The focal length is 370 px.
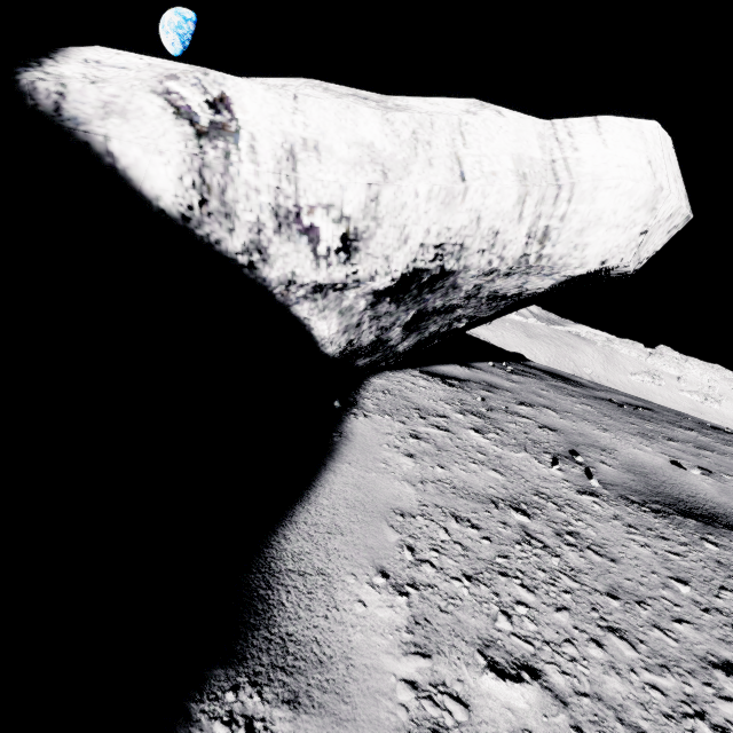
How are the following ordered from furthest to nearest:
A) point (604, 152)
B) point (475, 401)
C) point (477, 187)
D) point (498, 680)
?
point (475, 401) → point (604, 152) → point (477, 187) → point (498, 680)

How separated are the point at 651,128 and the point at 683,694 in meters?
3.01

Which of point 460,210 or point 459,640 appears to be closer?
point 459,640

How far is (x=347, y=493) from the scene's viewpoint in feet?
5.59

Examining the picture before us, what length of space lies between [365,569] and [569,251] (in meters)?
2.38

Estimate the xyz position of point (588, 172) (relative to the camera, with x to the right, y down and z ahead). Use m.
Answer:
(1.38, -1.21, 2.29)

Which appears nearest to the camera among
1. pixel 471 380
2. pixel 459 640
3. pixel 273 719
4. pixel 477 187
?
pixel 273 719

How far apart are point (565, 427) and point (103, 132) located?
3.54 metres

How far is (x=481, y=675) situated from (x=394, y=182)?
218 cm

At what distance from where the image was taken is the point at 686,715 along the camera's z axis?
1.02m

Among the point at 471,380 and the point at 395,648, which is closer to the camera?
the point at 395,648

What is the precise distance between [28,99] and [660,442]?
467cm

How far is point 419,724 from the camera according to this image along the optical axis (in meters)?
0.89

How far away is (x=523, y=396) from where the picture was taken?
3770 mm

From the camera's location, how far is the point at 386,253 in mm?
2289

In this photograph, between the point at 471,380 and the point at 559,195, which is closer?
the point at 559,195

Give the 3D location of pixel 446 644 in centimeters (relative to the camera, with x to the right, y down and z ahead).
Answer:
(24, 83, 109)

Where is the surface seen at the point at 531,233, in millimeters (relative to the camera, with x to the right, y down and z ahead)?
(1108, -893, 2453)

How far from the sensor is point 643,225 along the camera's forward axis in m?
2.44

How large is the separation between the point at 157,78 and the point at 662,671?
320 cm

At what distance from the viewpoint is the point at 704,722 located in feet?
3.31

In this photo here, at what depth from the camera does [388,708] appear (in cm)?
91

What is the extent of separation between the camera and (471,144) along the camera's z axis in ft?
7.50
